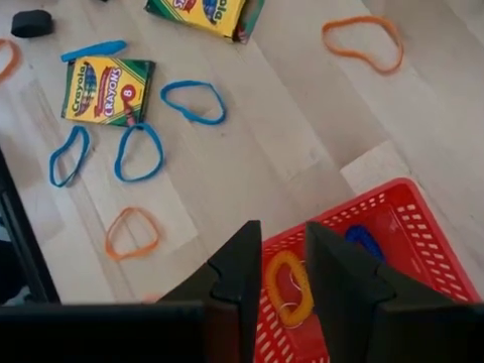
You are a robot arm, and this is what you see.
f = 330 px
Relative to the claw's center line in the wrist camera, how far up or down is the red tray seen at (381,240)? No need to be exact.
down 8 cm
Does aligning the hand with the red tray seen at (381,240) involve moving right?
yes
How much reach is still needed along the approach axis to get level with the red tray seen at (381,240)? No need to be exact.
13 cm
